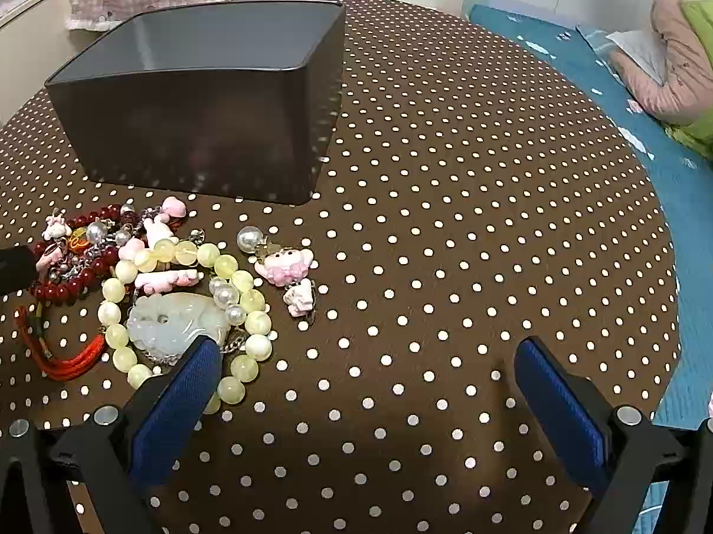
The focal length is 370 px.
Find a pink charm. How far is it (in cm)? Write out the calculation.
Position in the image: (284, 267)
Edge pixels: (261, 275), (313, 257)
Span in pixels = √((313 − 261)² + (275 − 257)²) = 55 px
True span ≈ 2.2 cm
Depth = focal length × true span / span in pixels = 370 × 2.2 / 55 = 14.8 cm
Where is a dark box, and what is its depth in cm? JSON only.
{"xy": [212, 97], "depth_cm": 12.3}
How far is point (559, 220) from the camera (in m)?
0.175
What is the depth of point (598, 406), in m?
0.068
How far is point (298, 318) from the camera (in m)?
0.133
